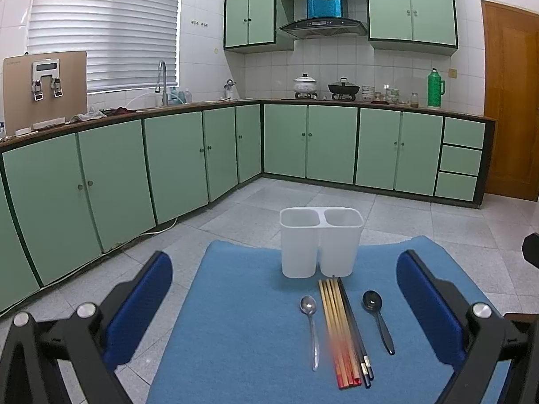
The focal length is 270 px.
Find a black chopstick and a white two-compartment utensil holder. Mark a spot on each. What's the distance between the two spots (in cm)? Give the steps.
Black chopstick: at (361, 350), depth ≈ 32.8 cm
White two-compartment utensil holder: at (311, 231), depth ≈ 46.2 cm
Difference in the image plane ≈ 17.2 cm
Depth difference = 46.2 − 32.8 = 13.4 cm
Distance = √(difference in the image plane² + depth difference²) = √(17.2² + 13.4²) = 21.8 cm
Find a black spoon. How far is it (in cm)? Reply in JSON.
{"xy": [371, 298], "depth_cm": 43.6}
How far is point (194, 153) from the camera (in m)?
1.835
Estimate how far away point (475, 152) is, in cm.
185.5
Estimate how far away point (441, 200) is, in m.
2.104
